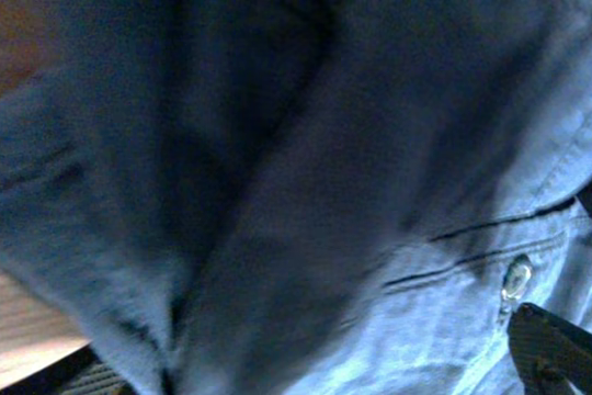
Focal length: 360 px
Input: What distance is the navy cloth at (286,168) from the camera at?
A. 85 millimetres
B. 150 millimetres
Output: A
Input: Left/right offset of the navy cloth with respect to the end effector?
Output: left 13 millimetres
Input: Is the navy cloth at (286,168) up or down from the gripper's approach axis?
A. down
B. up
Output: B
